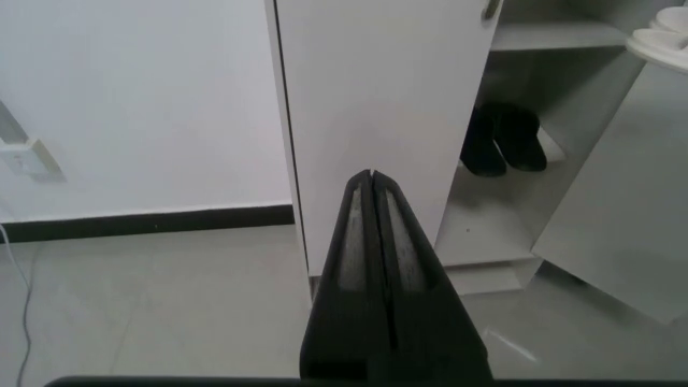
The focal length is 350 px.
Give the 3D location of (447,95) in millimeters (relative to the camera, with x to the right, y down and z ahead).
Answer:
(147, -143, 490)

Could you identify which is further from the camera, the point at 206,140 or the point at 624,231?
the point at 206,140

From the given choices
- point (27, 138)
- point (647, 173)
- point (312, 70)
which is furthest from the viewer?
point (27, 138)

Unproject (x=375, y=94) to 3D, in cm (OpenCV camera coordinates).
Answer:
(4.5, -13.9, 47.1)

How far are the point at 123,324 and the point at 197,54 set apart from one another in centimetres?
65.8

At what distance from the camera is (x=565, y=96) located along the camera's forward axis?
0.698 metres

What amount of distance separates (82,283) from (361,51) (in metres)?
0.958

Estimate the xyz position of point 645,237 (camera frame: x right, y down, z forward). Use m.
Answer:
(0.549, 0.070, 0.634)

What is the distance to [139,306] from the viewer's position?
884 millimetres

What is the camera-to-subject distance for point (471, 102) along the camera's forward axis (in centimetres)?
50.3

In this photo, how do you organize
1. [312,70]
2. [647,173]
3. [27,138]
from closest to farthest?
[312,70], [647,173], [27,138]

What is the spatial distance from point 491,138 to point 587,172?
0.597 ft

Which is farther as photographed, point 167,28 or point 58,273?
point 58,273

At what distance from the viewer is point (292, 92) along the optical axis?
1.475 feet

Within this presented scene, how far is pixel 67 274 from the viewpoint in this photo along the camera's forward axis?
94.6 centimetres

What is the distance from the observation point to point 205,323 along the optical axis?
85.6 centimetres

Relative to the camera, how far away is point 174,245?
1.008 m

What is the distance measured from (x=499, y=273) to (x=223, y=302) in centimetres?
71.8

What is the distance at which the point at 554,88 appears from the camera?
0.734 m

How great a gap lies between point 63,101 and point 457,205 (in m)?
0.937

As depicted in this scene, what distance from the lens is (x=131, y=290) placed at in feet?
2.999

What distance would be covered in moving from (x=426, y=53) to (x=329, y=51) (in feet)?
0.402

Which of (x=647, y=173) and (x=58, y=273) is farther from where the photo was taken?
(x=58, y=273)
